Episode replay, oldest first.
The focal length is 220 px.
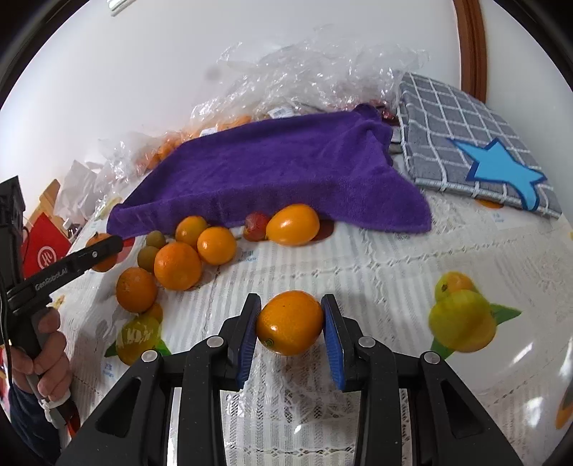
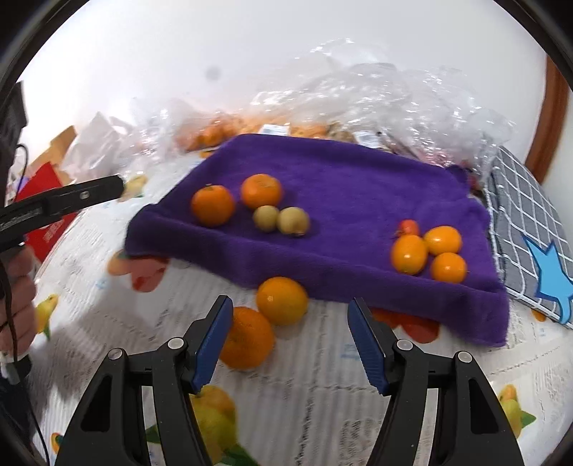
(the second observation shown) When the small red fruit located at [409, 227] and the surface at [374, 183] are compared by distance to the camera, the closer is the small red fruit located at [409, 227].
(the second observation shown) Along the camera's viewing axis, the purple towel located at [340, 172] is 28.7 cm out.
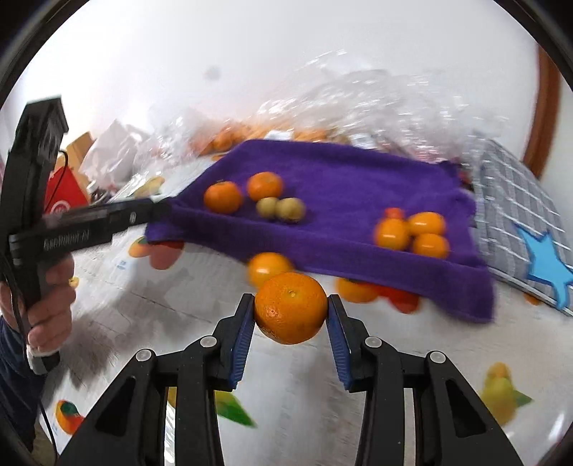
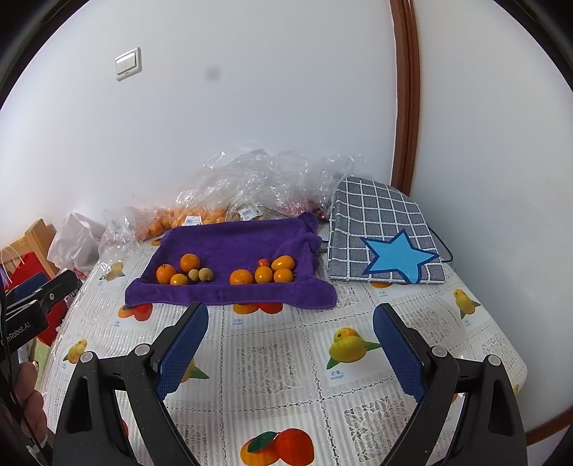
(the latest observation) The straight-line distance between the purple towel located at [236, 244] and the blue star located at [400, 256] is 35.4 cm.
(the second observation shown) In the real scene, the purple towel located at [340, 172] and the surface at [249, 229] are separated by 15.6 cm, point to point.
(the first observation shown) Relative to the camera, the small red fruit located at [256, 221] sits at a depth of 18.4 cm.
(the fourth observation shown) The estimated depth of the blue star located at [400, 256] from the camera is 40.0 cm.
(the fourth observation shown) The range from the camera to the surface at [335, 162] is 54.0 cm.
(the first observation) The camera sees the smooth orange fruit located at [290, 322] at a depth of 9.5 cm.
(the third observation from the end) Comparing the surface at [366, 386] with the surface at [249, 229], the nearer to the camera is the surface at [366, 386].
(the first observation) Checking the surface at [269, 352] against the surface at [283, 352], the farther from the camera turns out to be the surface at [269, 352].
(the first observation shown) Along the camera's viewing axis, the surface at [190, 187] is 28.8 cm out.
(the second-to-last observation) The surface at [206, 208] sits 25.9 cm from the camera.
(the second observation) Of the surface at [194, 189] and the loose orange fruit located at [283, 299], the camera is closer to the loose orange fruit located at [283, 299].
